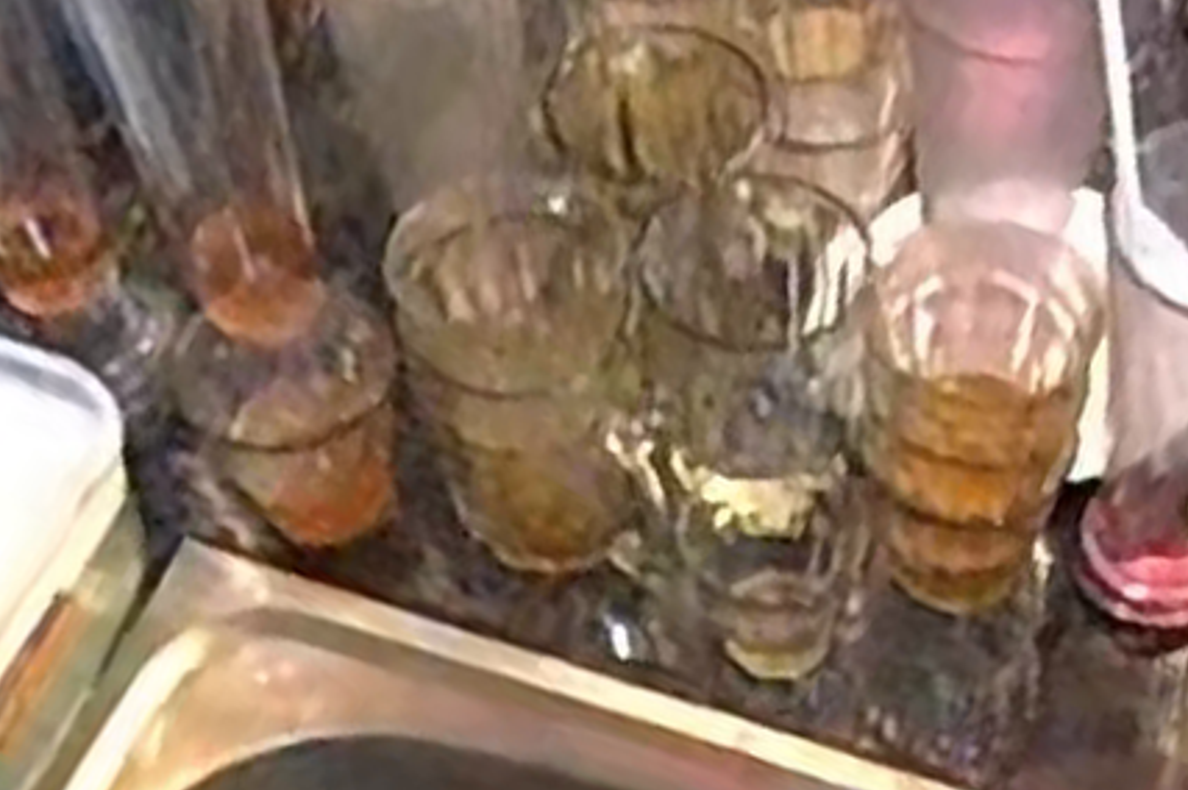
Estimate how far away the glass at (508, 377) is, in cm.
69.0
